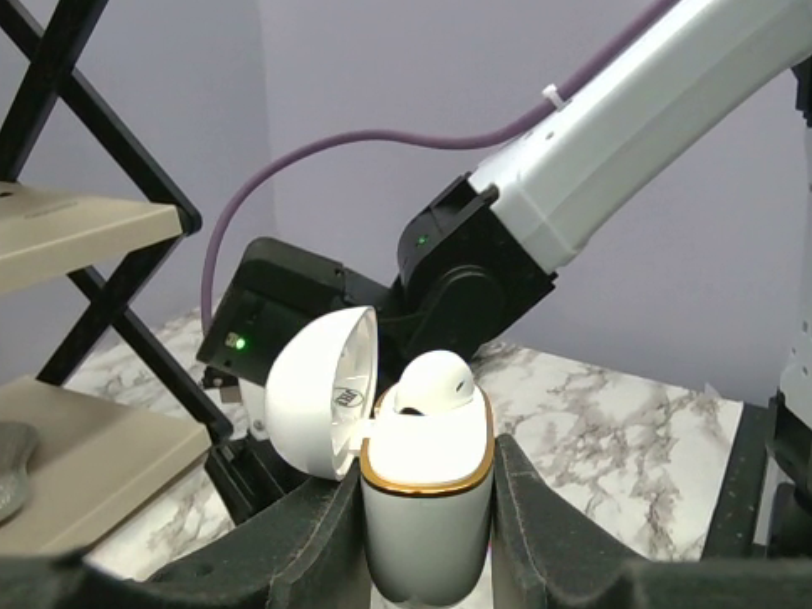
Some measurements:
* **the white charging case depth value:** 10.9 centimetres
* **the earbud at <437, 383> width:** 1.5 centimetres
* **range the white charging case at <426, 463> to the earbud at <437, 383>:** 2.5 centimetres
